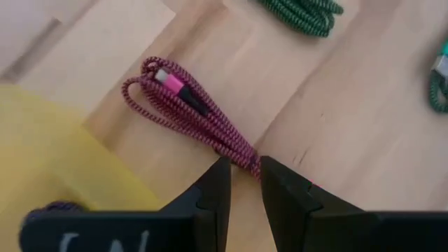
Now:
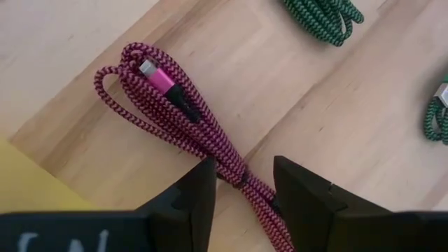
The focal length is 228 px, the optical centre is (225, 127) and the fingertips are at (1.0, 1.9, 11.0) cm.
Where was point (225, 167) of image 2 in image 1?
[235, 153]
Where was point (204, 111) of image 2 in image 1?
[211, 106]
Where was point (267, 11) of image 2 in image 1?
[257, 17]
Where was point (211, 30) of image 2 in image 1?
[211, 41]
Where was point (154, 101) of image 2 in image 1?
[169, 100]
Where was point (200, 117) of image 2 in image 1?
[208, 111]
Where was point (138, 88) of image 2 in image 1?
[155, 92]
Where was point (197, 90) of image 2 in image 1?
[203, 89]
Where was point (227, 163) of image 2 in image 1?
[237, 148]
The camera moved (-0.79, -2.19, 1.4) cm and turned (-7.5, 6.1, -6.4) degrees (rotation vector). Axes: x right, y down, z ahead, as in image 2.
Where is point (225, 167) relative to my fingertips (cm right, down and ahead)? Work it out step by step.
Same point in image 1: (235, 153)
Lens distortion: small
Corrected for the turn = (235, 153) rotated by (7.5, -6.1, 6.4) degrees = (209, 123)
Parallax in y = 123 - 167 = -44 px
Pixels from centre = 123 - 127 = -4 px
Depth = (focal length * move down - pixels from centre * move ahead) / parallax = (228 * (-2.19) - (-4) * 1.4) / (-44) = (-499.32 - (-5.6)) / (-44) = -493.72 / (-44) = 11.2 cm
Right of the camera = (x - centre x) * depth / focal length = (225 - 225) * 11.2 / 228 = 0.0 cm
Down from the camera = (y - centre y) * depth / focal length = (167 - 127) * 11.2 / 228 = 2.0 cm
Offset = (right, down, depth) - fingertips = (0.0, 2.0, 11.2) - (1.0, 1.9, 11.0) = (-1.0, 0.1, 0.2) cm
Is that point where the fingertips would close? yes
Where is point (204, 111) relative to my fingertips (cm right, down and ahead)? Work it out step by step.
Same point in image 1: (211, 106)
Lens distortion: small
Corrected for the turn = (211, 106) rotated by (7.5, -6.1, 6.4) degrees = (190, 72)
Parallax in y = 72 - 111 = -39 px
Pixels from centre = 72 - 127 = -55 px
Depth = (focal length * move down - pixels from centre * move ahead) / parallax = (228 * (-2.19) - (-55) * 1.4) / (-39) = (-499.32 - (-77)) / (-39) = -422.32 / (-39) = 10.8 cm
Right of the camera = (x - centre x) * depth / focal length = (204 - 225) * 10.8 / 228 = -1.0 cm
Down from the camera = (y - centre y) * depth / focal length = (111 - 127) * 10.8 / 228 = -0.8 cm
Offset = (right, down, depth) - fingertips = (-1.0, -0.8, 10.8) - (1.0, 1.9, 11.0) = (-2.0, -2.7, -0.2) cm
Is that point where the fingertips would close? no
